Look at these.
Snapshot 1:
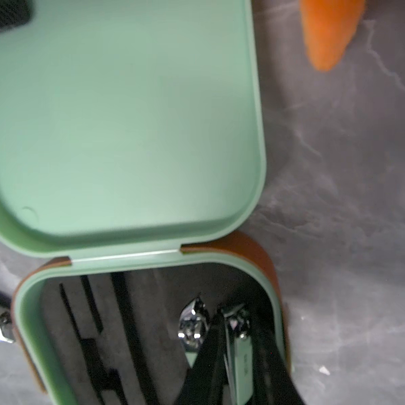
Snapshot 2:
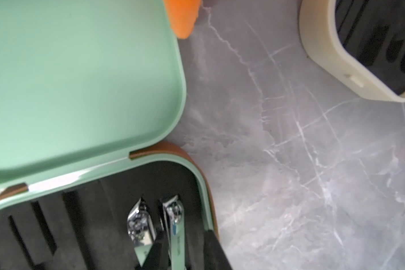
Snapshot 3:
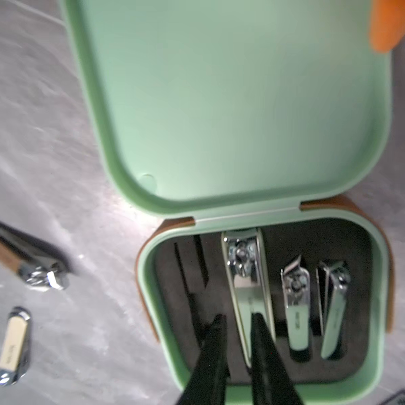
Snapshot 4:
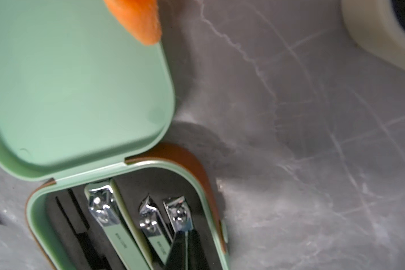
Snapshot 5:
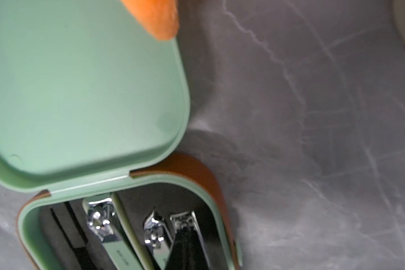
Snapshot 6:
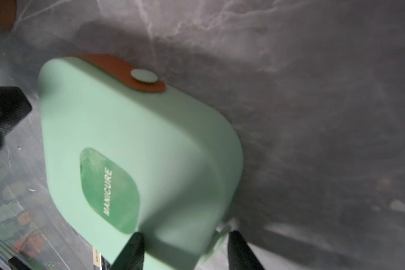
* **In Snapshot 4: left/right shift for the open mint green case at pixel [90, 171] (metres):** 0.05 to the left
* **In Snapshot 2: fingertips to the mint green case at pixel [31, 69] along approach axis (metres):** 0.02
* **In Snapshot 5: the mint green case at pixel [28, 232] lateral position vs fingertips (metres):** 0.08 to the left
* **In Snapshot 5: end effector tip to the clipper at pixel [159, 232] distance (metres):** 0.01
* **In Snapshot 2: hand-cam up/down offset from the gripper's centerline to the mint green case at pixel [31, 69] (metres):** 0.07 up
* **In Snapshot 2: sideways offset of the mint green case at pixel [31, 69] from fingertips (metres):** 0.06 to the left
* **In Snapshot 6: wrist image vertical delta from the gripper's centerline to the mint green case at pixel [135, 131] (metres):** 0.06 up
